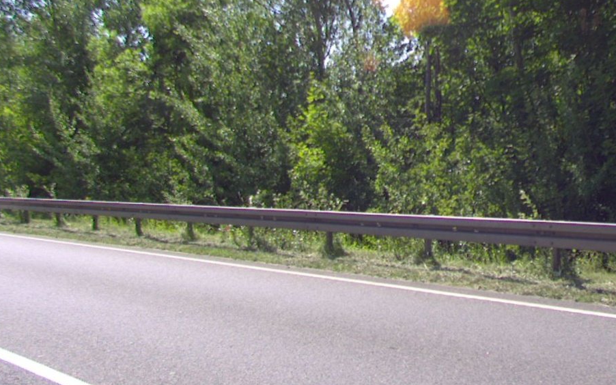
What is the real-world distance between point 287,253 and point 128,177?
11.6m

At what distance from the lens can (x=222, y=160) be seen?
1826cm

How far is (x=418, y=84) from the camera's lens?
21.5 meters

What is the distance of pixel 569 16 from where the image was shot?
12702mm

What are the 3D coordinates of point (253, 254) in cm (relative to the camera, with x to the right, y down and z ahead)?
(-86, 99, 1163)

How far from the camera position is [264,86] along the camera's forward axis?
61.2ft

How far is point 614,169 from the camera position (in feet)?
35.8

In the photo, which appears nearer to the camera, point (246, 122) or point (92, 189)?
point (246, 122)

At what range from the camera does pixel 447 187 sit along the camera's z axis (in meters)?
13.7

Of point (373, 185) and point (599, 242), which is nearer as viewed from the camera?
point (599, 242)

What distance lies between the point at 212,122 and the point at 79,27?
967cm

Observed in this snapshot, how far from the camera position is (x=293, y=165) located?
1642cm

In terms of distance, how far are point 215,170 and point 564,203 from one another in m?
10.00

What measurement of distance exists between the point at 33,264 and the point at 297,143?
815 centimetres

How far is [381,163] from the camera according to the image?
16500 millimetres

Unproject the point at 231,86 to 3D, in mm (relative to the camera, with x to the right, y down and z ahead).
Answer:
(-2128, -2976, 19980)

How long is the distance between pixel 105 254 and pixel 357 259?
527cm

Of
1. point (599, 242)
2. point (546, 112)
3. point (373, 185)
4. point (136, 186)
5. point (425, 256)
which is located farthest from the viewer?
point (136, 186)

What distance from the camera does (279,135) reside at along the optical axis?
1941cm

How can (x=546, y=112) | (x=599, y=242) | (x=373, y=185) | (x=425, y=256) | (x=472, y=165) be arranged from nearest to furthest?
(x=599, y=242) → (x=425, y=256) → (x=546, y=112) → (x=472, y=165) → (x=373, y=185)

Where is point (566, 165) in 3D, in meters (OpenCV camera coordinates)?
(4.49, -0.45, 11.36)

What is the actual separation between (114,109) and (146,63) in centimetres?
182
